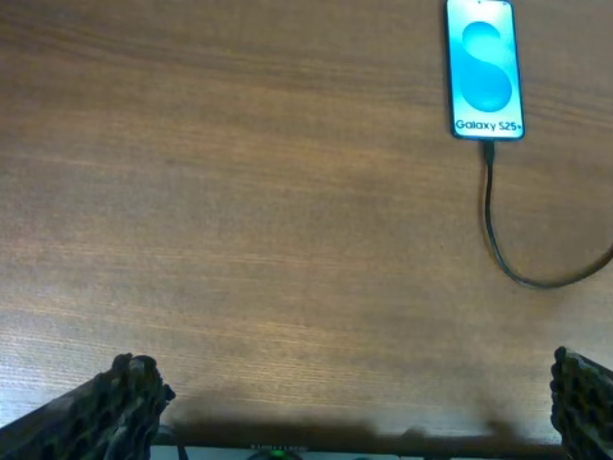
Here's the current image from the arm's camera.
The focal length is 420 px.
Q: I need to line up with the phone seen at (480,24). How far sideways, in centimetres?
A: Right: 12.6 centimetres.
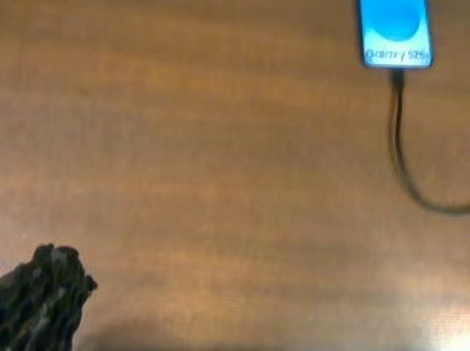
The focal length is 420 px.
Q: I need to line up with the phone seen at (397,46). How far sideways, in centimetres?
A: Right: 11.5 centimetres.
